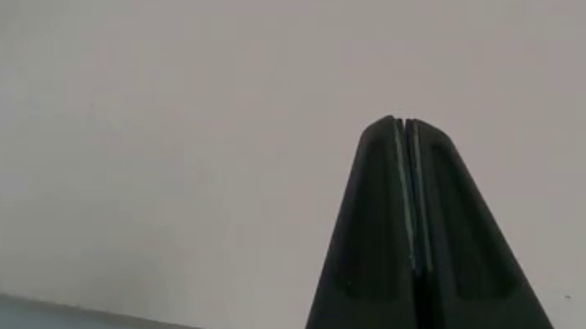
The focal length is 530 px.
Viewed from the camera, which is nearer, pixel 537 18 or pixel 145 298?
pixel 145 298

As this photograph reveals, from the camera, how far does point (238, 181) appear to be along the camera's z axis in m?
0.326

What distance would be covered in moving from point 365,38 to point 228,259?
19.5 centimetres

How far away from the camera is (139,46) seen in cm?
40.0

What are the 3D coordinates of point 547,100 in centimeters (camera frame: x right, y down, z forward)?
(17.5, -4.4, 34.7)

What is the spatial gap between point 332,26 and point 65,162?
0.204m

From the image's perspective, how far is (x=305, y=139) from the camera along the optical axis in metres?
0.341

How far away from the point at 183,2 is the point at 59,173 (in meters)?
0.167

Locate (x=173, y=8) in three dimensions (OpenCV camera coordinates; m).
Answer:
(-0.091, -0.120, 0.423)

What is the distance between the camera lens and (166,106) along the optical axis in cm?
36.5

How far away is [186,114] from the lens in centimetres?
36.0

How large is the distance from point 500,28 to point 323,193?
7.93 inches

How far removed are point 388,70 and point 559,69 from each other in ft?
0.410

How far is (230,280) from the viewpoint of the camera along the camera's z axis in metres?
0.290

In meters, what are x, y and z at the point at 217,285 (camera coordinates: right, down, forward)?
(-0.039, 0.064, 0.290)

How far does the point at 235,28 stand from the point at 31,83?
14.2cm

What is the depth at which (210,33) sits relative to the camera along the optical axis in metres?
0.404

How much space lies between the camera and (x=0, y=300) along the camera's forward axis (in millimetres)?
299

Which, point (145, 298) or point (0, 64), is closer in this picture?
point (145, 298)

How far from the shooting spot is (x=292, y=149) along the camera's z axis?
1.108ft

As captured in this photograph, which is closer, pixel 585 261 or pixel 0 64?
pixel 585 261
